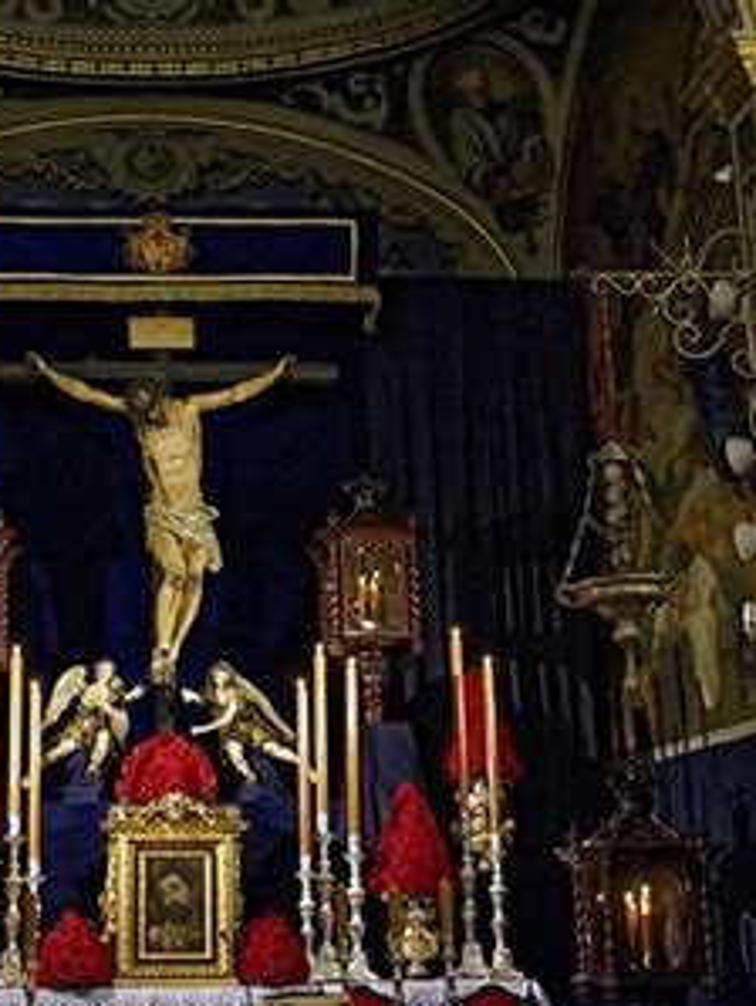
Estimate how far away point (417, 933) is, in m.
7.35
